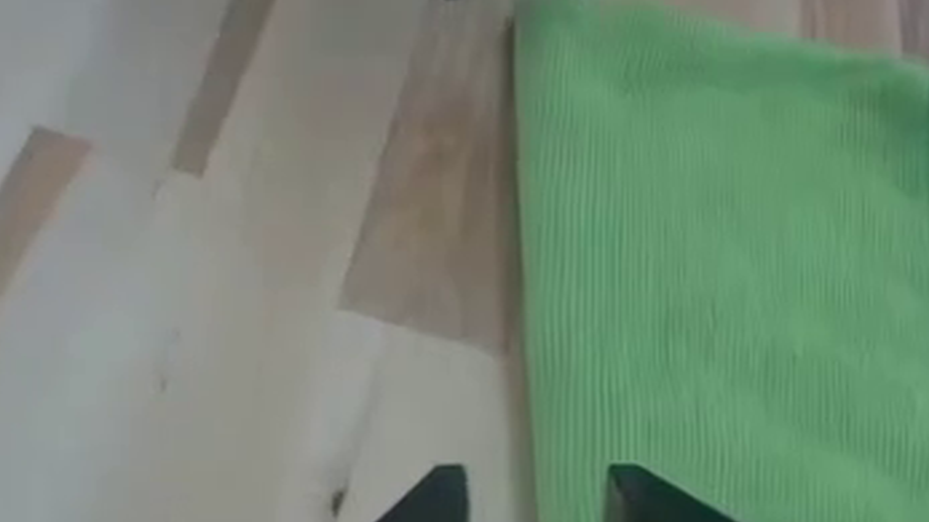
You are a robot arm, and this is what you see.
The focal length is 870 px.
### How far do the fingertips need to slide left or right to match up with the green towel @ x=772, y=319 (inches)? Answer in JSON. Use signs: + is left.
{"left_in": -3.3}

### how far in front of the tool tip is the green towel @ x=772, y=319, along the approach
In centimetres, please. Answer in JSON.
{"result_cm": 14.5}

